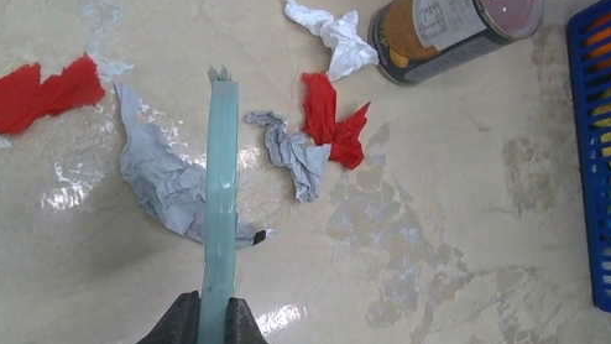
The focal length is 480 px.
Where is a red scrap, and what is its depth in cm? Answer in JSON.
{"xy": [6, 104], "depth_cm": 29.1}
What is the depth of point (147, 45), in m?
0.33
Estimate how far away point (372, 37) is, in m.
0.41
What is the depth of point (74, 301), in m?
0.30
